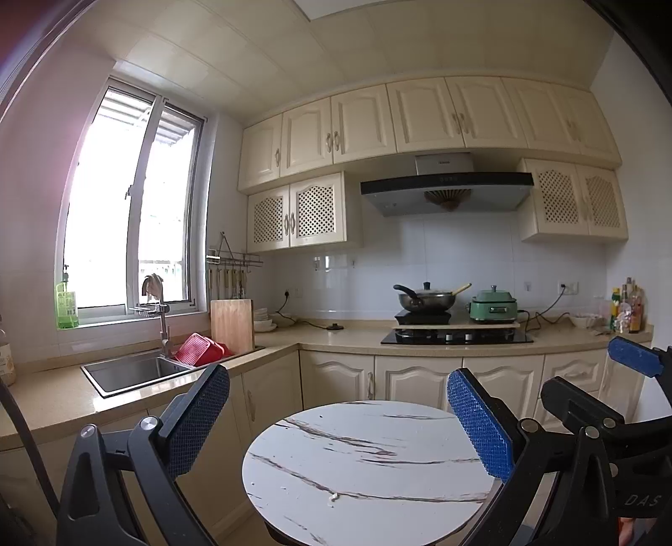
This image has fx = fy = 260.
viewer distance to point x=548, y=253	1.097 m
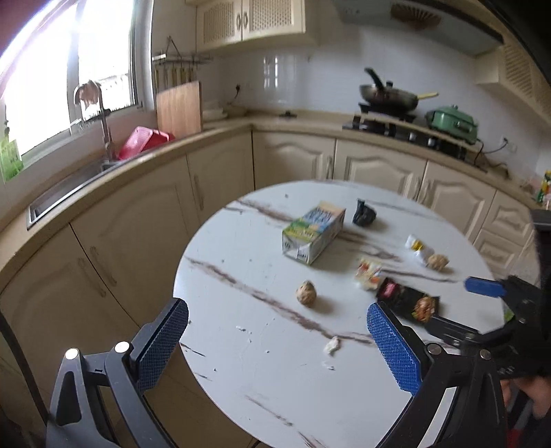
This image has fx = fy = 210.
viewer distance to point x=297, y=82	1.295 m
